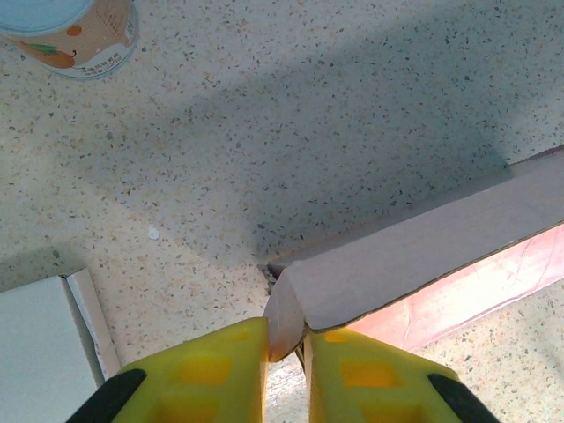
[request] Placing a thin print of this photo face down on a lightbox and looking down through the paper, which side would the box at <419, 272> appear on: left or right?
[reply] left
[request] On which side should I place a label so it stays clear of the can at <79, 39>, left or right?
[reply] right
